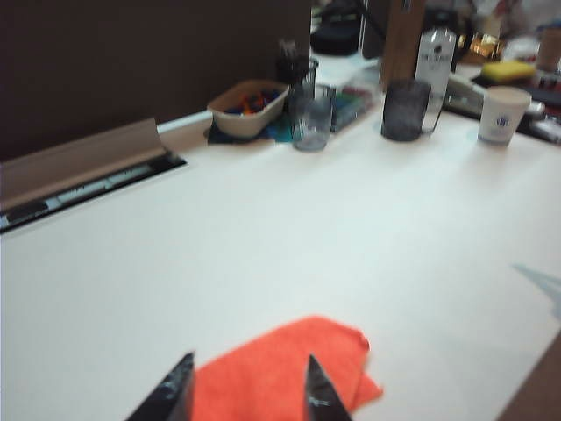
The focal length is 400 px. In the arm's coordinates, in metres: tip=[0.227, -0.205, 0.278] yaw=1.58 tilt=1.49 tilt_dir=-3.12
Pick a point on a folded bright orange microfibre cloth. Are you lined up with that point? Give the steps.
Folded bright orange microfibre cloth: pixel (278, 373)
Where the gripper would land if it went straight down: below the picture
Offset right in the picture ~ -0.016 m
Offset up in the picture ~ 0.154 m
Picture right, in the arm's axes = (cos(yaw), sin(yaw)) = (cos(1.58), sin(1.58)) = (-0.009, 1.000)
Picture up, in the arm's axes = (-sin(yaw), cos(yaw)) = (-1.000, -0.009)
Move = offset right * picture right + offset up * picture up = -0.016 * (-0.009, 1.000) + 0.154 * (-1.000, -0.009) = (-0.154, -0.017) m
New position = tip + move = (0.227, -0.205) + (-0.154, -0.017) = (0.073, -0.222) m
Length of the move = sqrt((-0.154)**2 + (-0.017)**2) = 0.155 m
Lined up (within 0.02 m)? 0.155 >= 0.02, so no
